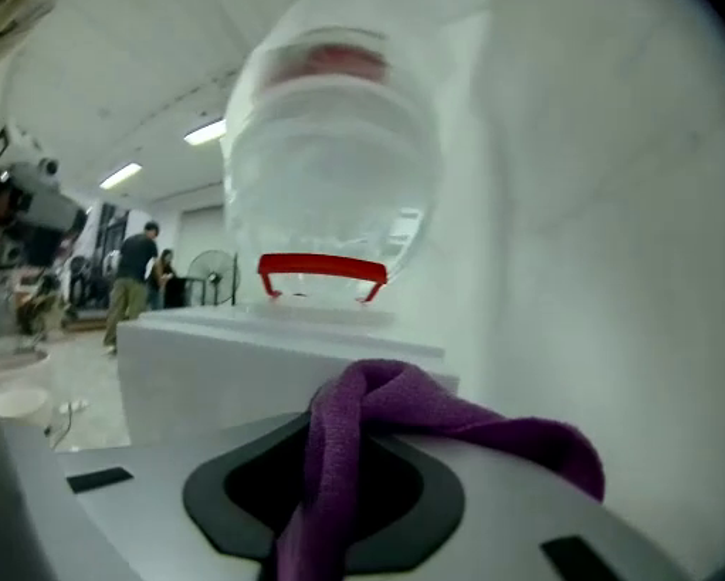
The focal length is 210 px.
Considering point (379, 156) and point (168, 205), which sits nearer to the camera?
point (379, 156)

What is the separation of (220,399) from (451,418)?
0.146 m

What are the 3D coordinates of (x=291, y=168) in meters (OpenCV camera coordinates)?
(-0.058, -0.107, 0.167)

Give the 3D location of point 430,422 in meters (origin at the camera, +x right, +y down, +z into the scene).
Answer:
(0.031, 0.056, 0.082)

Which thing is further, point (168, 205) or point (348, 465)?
point (168, 205)

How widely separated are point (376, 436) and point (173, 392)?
161 millimetres

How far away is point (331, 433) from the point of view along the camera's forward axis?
0.074 m

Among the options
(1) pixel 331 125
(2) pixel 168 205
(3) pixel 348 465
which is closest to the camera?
(3) pixel 348 465

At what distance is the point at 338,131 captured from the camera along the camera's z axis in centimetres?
15.4

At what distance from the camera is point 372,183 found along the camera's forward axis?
17.6 centimetres

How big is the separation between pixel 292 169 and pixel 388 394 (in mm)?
183

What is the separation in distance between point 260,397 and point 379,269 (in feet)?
0.437

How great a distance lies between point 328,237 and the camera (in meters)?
0.190

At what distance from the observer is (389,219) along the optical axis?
0.195 m

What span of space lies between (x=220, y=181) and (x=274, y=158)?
4429 millimetres

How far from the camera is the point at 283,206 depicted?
181 millimetres

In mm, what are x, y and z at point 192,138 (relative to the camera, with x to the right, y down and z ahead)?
(-1765, -1712, 1644)

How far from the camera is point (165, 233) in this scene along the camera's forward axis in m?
3.460

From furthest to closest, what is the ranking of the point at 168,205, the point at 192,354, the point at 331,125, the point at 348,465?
the point at 168,205, the point at 331,125, the point at 192,354, the point at 348,465

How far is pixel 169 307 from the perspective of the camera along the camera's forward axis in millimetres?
2699

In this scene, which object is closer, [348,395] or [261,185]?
[348,395]

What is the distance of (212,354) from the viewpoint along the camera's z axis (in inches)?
4.71

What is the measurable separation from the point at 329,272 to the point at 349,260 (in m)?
0.019
